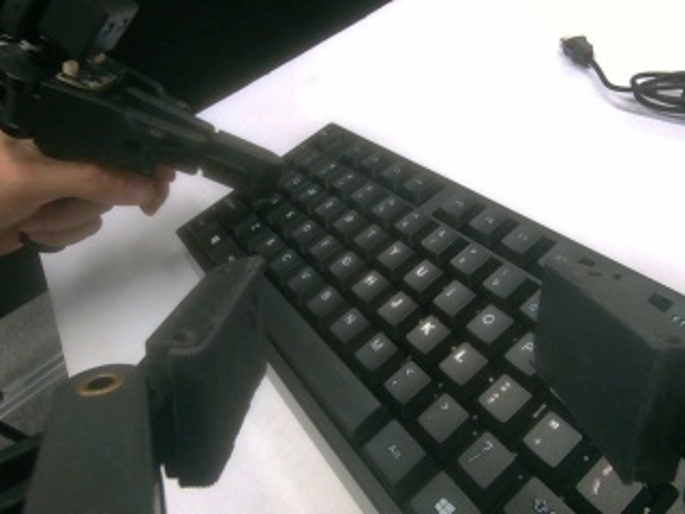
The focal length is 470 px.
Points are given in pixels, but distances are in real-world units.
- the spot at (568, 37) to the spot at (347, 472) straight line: 12.8 inches
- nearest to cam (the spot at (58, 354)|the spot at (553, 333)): the spot at (553, 333)
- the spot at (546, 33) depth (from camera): 14.2 inches
